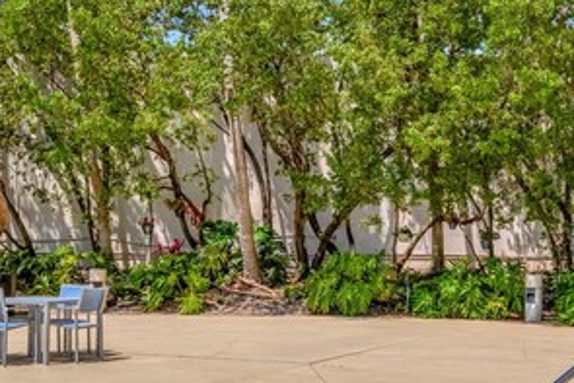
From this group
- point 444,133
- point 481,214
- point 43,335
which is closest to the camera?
point 43,335

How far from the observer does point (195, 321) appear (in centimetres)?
1824

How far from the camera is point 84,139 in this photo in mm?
20936

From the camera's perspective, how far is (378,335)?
15.2m

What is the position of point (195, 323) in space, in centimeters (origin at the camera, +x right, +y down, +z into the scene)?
(-161, 236, 1779)

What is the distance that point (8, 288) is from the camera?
22.1 m

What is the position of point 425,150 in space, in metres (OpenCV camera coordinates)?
(2.43, -0.72, 17.29)

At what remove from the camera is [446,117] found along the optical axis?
17438 millimetres

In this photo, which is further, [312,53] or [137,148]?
[137,148]

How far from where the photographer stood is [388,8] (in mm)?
19537

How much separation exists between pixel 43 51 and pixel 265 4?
5.74 meters

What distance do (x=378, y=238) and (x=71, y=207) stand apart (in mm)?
7437

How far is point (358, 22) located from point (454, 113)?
2852 millimetres

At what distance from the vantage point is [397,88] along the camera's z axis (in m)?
17.7

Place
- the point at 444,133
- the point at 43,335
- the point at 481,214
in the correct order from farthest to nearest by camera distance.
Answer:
the point at 481,214, the point at 444,133, the point at 43,335

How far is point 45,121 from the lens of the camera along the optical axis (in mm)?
22095

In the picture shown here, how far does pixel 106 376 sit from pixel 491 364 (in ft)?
14.4

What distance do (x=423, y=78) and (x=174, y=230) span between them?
28.0 ft

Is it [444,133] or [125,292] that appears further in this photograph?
[125,292]

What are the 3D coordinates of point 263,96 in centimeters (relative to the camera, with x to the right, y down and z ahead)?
(-46, -194, 2044)

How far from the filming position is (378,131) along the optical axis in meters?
19.3

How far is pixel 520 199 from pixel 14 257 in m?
11.6

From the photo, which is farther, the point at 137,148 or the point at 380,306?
the point at 137,148
